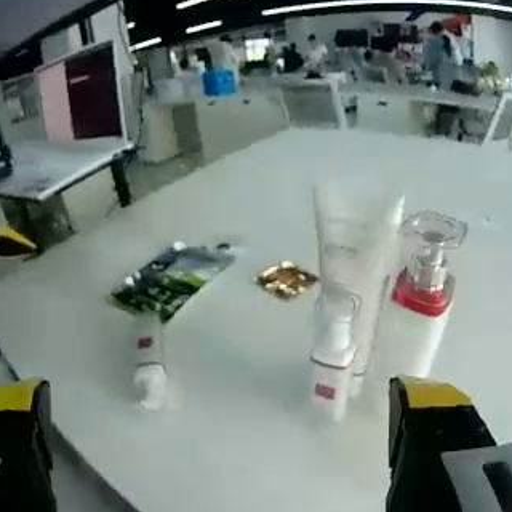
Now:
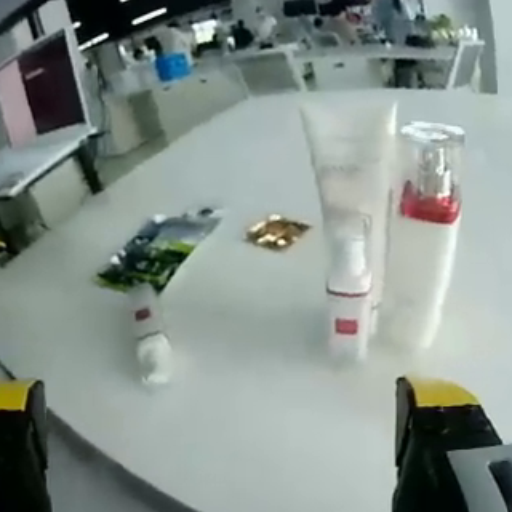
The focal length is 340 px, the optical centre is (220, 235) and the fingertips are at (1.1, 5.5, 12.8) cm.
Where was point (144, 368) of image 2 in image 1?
[138, 394]
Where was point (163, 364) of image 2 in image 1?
[156, 393]
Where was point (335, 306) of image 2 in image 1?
[317, 372]
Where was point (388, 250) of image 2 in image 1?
[377, 326]
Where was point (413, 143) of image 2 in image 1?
[413, 237]
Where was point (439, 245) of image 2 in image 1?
[425, 334]
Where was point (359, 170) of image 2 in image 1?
[357, 252]
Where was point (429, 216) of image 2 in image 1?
[419, 307]
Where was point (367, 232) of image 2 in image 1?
[355, 312]
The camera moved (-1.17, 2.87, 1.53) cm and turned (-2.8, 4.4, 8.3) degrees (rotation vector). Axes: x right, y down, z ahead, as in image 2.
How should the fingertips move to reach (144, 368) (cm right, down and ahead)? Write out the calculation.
Same point in image 1: (138, 394)
Lens distortion: too large to triangulate
Depth ≈ 26.1 cm
Right of the camera ≈ -6.2 cm
Down from the camera ≈ 11.0 cm
From the fingertips = (right, down, depth) - fingertips = (-6.2, 11.0, 26.1) - (1.1, 5.5, 12.8) = (-7.3, 5.5, 13.3) cm
Between the fingers? no
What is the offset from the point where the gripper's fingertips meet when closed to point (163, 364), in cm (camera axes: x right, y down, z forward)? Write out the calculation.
Same point in image 1: (156, 393)
Lens distortion: too large to triangulate
Depth ≈ 25.8 cm
Right of the camera ≈ -4.6 cm
Down from the camera ≈ 10.4 cm
From the fingertips = (right, down, depth) - fingertips = (-4.6, 10.4, 25.8) - (1.1, 5.5, 12.8) = (-5.7, 4.9, 13.0) cm
Between the fingers? no
